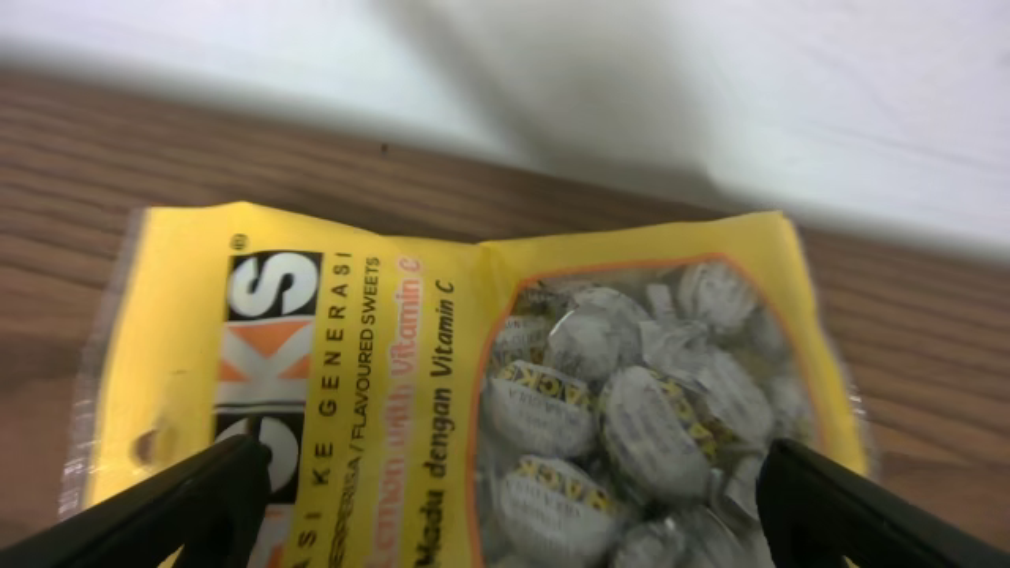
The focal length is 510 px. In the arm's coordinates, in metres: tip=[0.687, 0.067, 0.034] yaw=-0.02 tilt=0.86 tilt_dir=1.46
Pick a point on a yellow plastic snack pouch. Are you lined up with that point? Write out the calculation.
Yellow plastic snack pouch: at (510, 392)
Going straight down, the gripper lands at: (500, 468)
Error right in the picture ≈ 0.002 m
Error up in the picture ≈ 0.015 m
Picture right, in the arm's axes = (cos(yaw), sin(yaw)) = (cos(-0.02), sin(-0.02)) = (1.000, -0.020)
Picture up, in the arm's axes = (-sin(yaw), cos(yaw)) = (0.020, 1.000)
Move = error right × picture right + error up × picture up = 0.002 × (1.000, -0.020) + 0.015 × (0.020, 1.000) = (0.002, 0.015) m
Goal = tip + move = (0.687, 0.067) + (0.002, 0.015) = (0.689, 0.082) m
Length of the move = √(0.002² + 0.015²) = 0.015 m
Lined up (within 0.02 m)? 0.015 < 0.02, so yes
